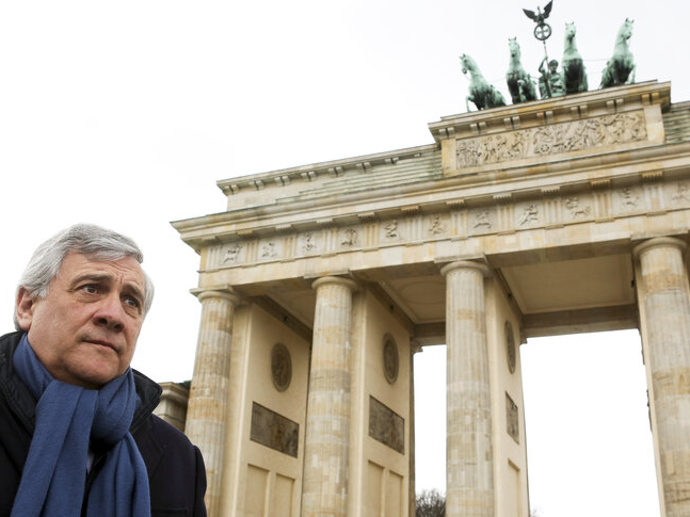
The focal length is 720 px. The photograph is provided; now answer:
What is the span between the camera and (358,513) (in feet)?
68.5

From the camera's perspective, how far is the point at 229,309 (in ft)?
79.0

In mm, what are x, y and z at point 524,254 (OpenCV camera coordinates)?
(5255, -125, 21003)

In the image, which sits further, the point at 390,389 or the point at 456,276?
the point at 390,389

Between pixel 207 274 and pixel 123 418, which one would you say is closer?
pixel 123 418

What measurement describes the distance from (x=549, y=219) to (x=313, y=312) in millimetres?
10199

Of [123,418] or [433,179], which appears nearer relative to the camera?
[123,418]

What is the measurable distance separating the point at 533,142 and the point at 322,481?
39.9ft

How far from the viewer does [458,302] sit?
20.9 metres

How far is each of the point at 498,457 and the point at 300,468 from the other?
908 cm

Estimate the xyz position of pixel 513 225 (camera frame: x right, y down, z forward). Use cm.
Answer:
(497, -97, 2114)

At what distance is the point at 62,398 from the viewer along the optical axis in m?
2.03

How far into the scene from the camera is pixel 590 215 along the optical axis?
67.2 feet

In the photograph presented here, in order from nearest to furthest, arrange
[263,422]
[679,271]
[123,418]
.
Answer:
[123,418] < [679,271] < [263,422]

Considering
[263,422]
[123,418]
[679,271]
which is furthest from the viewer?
[263,422]

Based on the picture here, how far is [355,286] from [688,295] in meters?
9.67

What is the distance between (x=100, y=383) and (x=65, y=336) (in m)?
0.18

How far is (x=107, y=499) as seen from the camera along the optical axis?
2.02m

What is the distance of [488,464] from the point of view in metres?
19.1

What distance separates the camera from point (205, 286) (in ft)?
79.6

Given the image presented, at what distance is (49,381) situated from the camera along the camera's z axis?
2.11 metres

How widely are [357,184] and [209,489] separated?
11.0 m

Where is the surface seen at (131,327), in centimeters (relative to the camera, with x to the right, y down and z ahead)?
(-69, 22, 232)
